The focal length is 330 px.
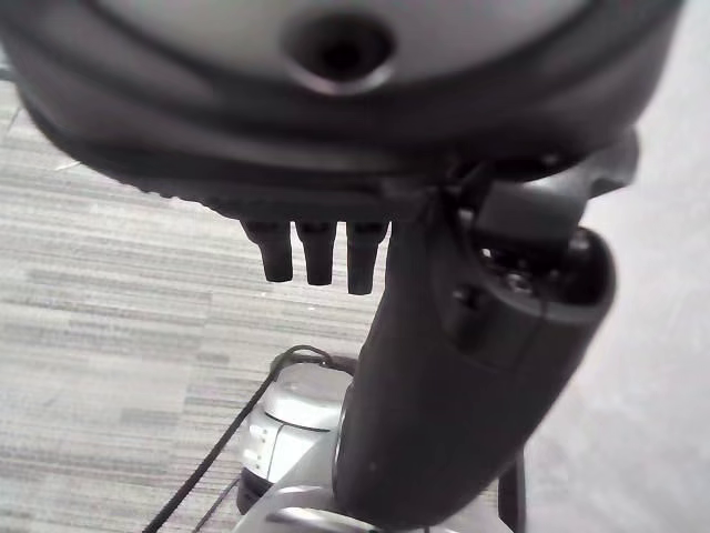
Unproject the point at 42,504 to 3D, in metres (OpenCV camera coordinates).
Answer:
(-0.517, 0.370, 0.534)

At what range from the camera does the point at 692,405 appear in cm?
33.7

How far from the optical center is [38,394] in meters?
0.578

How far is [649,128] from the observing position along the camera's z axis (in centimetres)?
42.5

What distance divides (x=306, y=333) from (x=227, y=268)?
0.213 meters

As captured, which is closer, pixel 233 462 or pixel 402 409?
pixel 402 409

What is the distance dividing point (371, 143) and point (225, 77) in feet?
0.070

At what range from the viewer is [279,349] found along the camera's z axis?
25.80 inches

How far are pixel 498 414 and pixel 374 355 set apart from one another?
30 mm

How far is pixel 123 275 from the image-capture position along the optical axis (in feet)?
2.154

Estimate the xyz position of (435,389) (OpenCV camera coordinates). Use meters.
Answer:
(0.016, 0.022, 0.068)

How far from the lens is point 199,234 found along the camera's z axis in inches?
27.63

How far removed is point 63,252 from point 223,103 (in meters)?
0.827

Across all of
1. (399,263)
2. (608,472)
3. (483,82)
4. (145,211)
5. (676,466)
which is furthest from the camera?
(145,211)

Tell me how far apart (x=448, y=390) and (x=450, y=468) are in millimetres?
26

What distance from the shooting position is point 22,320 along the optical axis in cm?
60.8

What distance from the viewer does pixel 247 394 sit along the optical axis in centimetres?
62.3

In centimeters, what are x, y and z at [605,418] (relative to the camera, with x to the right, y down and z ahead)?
(33.0, 18.3, 44.2)

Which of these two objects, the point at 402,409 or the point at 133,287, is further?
the point at 133,287

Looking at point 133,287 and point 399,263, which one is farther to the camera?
point 133,287

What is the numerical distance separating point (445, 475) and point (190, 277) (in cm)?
69.4

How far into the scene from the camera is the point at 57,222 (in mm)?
668

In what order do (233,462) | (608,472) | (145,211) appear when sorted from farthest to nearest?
(145,211) > (233,462) > (608,472)
